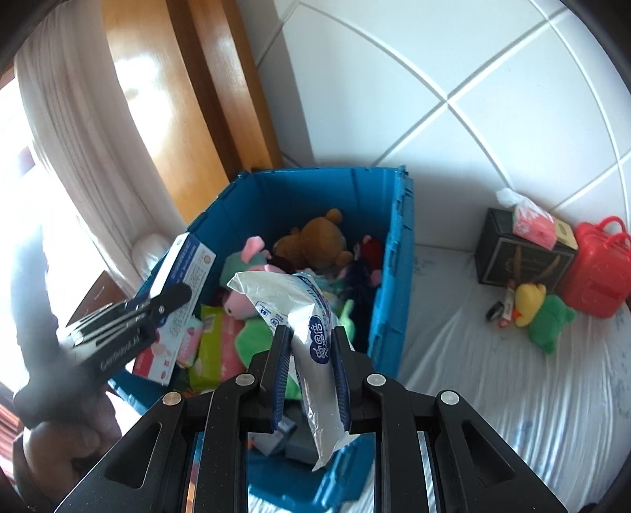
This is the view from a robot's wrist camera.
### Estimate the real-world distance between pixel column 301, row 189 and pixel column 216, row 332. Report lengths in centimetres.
38.0 centimetres

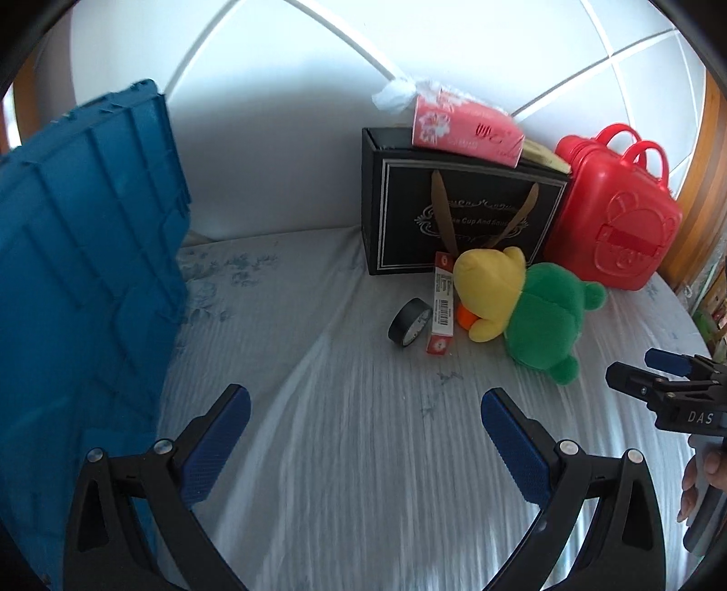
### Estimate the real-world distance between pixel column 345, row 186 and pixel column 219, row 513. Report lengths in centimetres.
46.2 centimetres

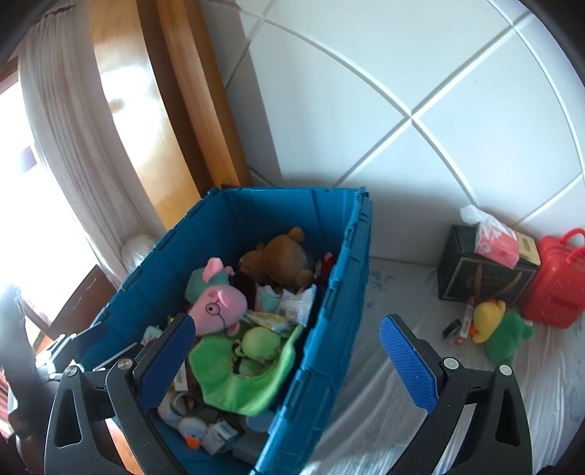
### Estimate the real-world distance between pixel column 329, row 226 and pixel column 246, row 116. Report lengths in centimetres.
37.4 centimetres

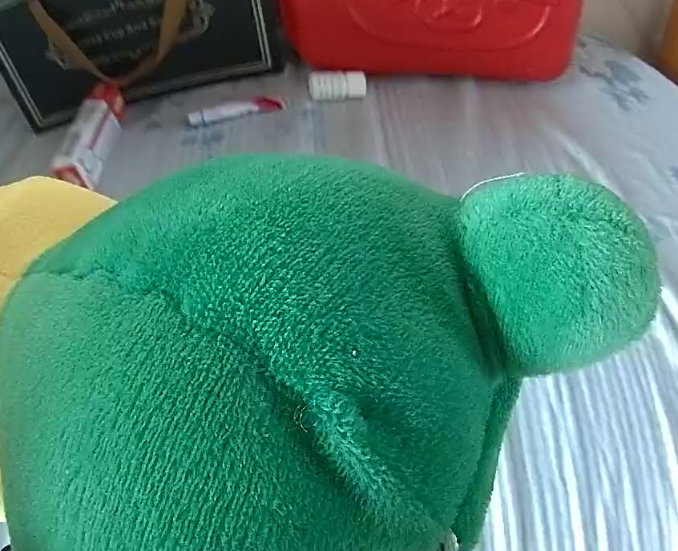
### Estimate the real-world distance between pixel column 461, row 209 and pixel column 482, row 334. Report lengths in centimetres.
2.1 centimetres

